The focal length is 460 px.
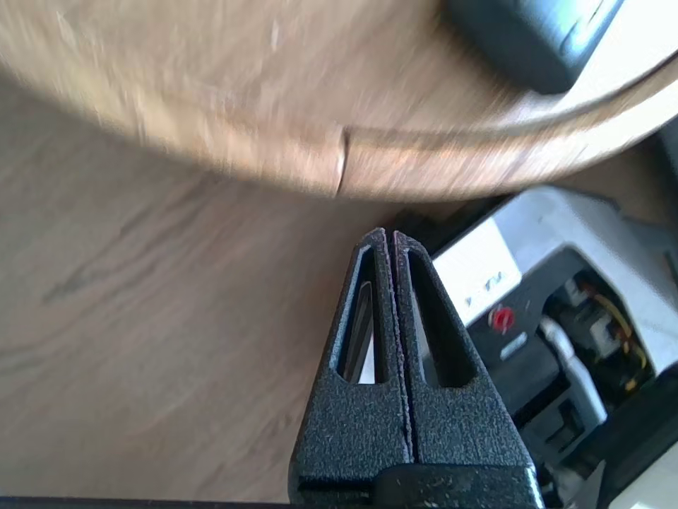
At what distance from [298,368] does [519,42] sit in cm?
75.9

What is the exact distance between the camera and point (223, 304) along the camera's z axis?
75.8cm

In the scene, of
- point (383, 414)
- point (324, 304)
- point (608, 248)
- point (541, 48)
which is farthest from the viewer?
point (324, 304)

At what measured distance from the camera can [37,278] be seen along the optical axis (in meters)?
0.665

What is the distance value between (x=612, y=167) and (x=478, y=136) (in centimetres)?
85.4

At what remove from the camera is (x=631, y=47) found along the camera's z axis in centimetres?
15.8

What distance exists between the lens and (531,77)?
14.3cm

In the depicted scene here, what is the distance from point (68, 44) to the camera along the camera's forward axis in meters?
0.136

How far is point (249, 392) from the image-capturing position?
812mm

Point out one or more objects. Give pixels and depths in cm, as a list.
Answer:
- remote (527,42): 13.4 cm

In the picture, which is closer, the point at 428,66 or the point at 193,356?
the point at 428,66

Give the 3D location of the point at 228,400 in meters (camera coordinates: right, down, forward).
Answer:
(-0.191, 0.253, 0.802)

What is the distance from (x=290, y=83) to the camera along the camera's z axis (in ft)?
0.501

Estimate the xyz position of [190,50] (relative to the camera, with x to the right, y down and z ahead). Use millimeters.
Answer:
(-46, -64, 146)

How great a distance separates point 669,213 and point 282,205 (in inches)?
30.13

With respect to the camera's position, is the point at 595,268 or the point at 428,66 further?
the point at 595,268

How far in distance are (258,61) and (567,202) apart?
52.8 cm

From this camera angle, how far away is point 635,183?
871mm
